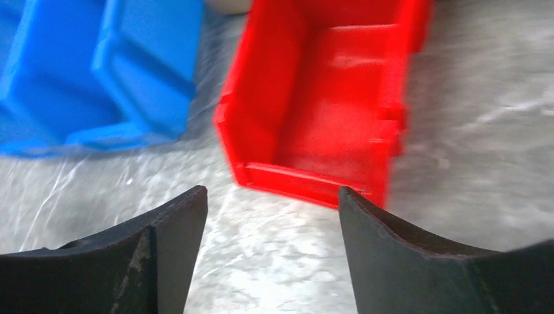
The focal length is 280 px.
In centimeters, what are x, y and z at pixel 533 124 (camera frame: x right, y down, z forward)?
(16.9, -2.1, 18.9)

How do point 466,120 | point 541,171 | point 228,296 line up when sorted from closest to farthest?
1. point 541,171
2. point 466,120
3. point 228,296

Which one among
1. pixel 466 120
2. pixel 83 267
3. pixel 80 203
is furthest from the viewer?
pixel 80 203

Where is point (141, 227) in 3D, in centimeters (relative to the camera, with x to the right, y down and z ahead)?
(-4.4, 2.3, 8.9)

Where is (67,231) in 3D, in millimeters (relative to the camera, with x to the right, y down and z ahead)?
(-278, 98, 363)

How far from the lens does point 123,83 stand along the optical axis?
237mm

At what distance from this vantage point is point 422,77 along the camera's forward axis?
0.227m

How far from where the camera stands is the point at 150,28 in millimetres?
270

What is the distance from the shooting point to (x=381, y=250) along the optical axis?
85mm

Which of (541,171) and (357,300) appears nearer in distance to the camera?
(357,300)

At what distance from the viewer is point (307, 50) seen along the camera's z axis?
0.277 metres

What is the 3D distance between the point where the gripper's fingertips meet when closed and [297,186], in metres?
0.059

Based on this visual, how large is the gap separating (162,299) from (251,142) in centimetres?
14.8

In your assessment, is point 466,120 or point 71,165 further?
point 71,165

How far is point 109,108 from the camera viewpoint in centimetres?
36.9

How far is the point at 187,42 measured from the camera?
12.80 inches

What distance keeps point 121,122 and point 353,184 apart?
1.063 ft

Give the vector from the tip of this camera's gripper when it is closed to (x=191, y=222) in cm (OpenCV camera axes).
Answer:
(-3.4, 1.1, -2.6)

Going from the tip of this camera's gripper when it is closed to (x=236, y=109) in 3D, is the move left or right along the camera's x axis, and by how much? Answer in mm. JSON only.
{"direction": "left", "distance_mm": 27}

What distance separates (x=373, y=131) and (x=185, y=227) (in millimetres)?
168

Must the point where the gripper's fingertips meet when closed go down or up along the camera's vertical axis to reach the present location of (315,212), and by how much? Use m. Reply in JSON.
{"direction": "down", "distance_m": 0.029}

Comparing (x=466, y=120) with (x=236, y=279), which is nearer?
(x=466, y=120)

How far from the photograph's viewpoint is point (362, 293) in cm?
10.6

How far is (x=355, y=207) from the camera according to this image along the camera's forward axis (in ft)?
0.374

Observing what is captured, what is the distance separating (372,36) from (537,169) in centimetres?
16.0

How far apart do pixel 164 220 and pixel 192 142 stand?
0.742 feet

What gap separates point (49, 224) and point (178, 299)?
394mm
